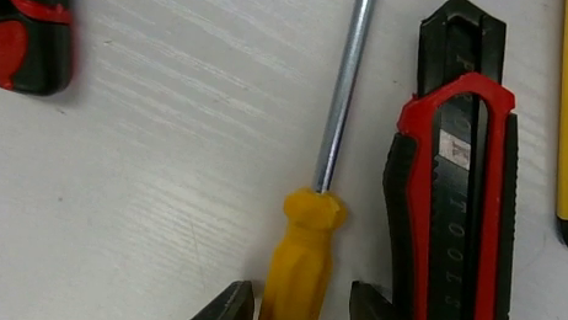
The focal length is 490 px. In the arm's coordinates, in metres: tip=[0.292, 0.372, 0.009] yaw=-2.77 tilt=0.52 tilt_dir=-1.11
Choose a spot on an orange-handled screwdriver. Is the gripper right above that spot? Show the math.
Orange-handled screwdriver: pixel (299, 273)
Going straight down, the gripper lands at: (299, 293)
Offset right in the image ≈ 0.001 m
Offset up in the image ≈ 0.011 m
Image right, in the arm's axes = (cos(yaw), sin(yaw)) = (cos(-2.77), sin(-2.77)) = (-0.932, -0.363)
Image up, in the arm's axes = (-sin(yaw), cos(yaw)) = (0.363, -0.932)
Move = offset right × image right + offset up × image up = 0.001 × (-0.932, -0.363) + 0.011 × (0.363, -0.932) = (0.003, -0.011) m
Goal = tip + move = (0.292, 0.372) + (0.003, -0.011) = (0.295, 0.361) m
Length of the move = √(0.003² + (-0.011)²) = 0.011 m
Lined up (within 0.02 m)? 0.011 < 0.02, so yes
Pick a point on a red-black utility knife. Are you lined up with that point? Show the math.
Red-black utility knife: pixel (449, 177)
Going straight down, the gripper lands at: (299, 293)
Offset right in the image ≈ 0.040 m
Offset up in the image ≈ 0.039 m
Image right, in the arm's axes = (cos(yaw), sin(yaw)) = (cos(-2.77), sin(-2.77)) = (-0.932, -0.363)
Image up, in the arm's axes = (-sin(yaw), cos(yaw)) = (0.363, -0.932)
Move = offset right × image right + offset up × image up = 0.040 × (-0.932, -0.363) + 0.039 × (0.363, -0.932) = (-0.023, -0.051) m
Goal = tip + move = (0.292, 0.372) + (-0.023, -0.051) = (0.269, 0.321) m
Length of the move = √((-0.023)² + (-0.051)²) = 0.056 m
Lined up (within 0.02 m)? 0.056 ≥ 0.02, so no
